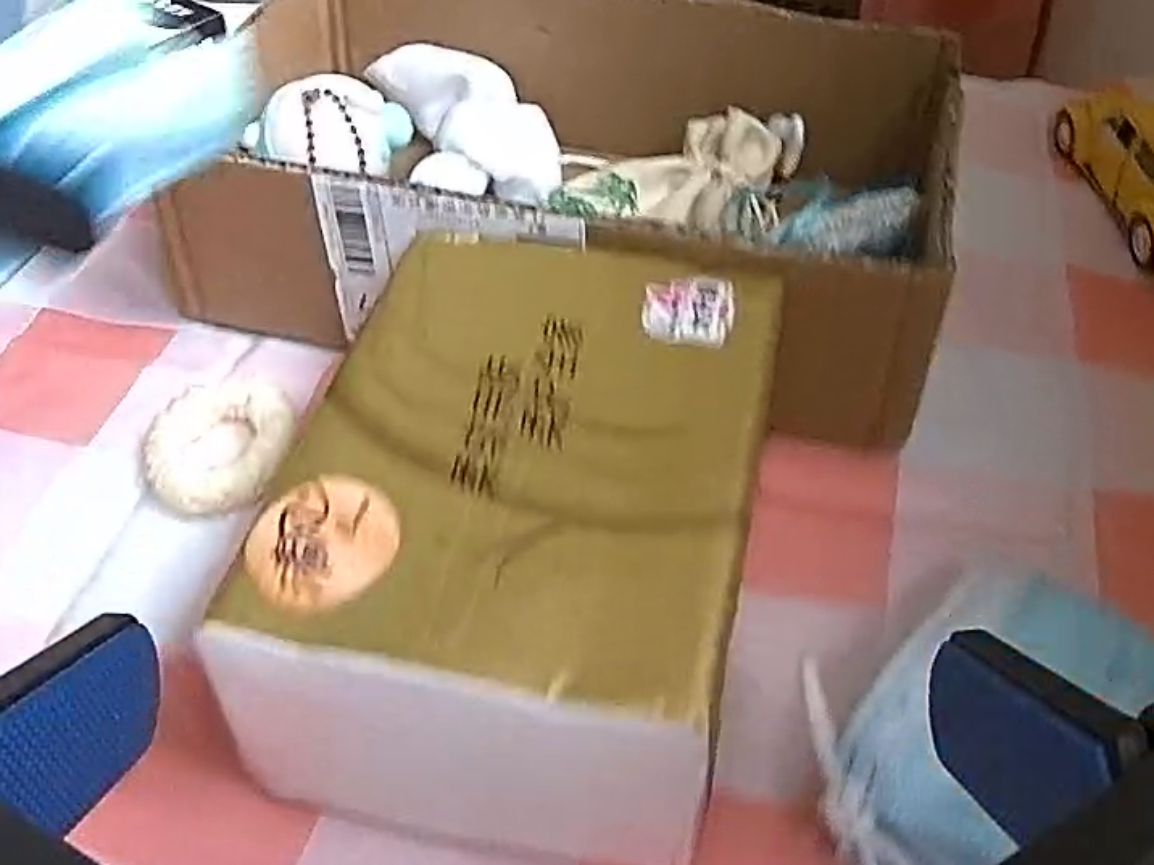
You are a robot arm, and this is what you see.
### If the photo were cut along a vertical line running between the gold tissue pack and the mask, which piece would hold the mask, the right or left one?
Left

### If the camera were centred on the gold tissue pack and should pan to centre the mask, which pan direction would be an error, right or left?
Right

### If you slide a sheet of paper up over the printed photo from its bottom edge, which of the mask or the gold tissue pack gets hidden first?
The gold tissue pack

